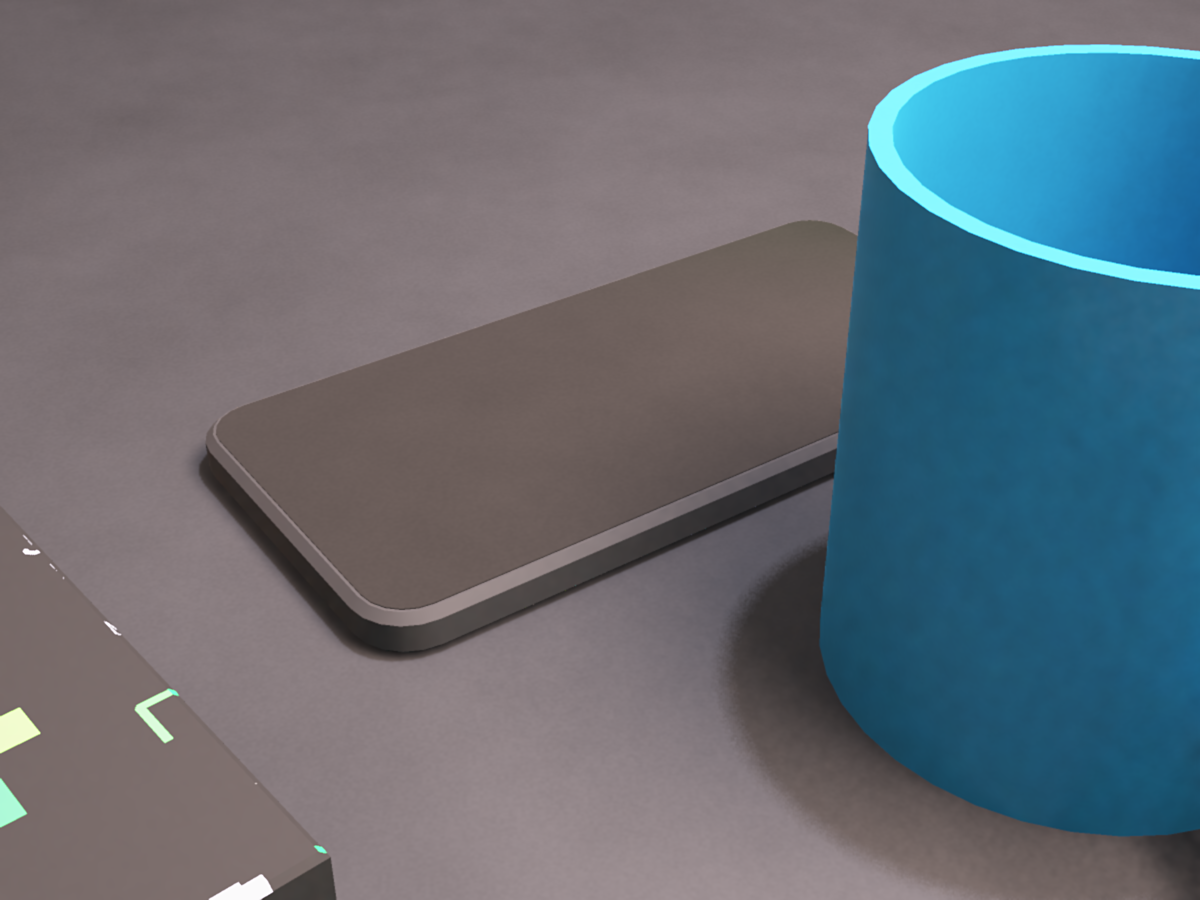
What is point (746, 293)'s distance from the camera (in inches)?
12.70

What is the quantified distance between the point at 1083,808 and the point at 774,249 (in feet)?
0.518

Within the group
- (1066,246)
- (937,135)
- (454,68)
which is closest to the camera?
(937,135)

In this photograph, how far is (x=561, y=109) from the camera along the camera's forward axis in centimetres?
42.5

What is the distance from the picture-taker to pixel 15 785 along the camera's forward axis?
0.169m

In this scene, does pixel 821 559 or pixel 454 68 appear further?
pixel 454 68

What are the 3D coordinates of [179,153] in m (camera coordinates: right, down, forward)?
(-0.105, -0.074, 0.401)

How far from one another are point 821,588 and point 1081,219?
70 mm

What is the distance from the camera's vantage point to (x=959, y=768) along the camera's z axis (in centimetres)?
21.7

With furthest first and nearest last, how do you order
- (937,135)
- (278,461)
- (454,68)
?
(454,68), (278,461), (937,135)

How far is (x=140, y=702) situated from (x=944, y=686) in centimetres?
10.3

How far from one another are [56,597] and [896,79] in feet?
1.027

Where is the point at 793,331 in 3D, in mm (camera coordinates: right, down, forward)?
(37, -23, 310)

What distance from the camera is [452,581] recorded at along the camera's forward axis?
24.6cm

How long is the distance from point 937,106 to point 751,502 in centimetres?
7.9

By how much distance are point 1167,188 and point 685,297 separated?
0.108m

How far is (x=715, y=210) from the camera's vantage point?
374 millimetres

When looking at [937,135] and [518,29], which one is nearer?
[937,135]

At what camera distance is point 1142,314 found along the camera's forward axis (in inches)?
6.77

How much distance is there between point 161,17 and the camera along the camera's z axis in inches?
19.13

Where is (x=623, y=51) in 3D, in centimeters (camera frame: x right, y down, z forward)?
(0.7, -11.5, 46.1)

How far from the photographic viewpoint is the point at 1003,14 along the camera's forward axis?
19.19 inches
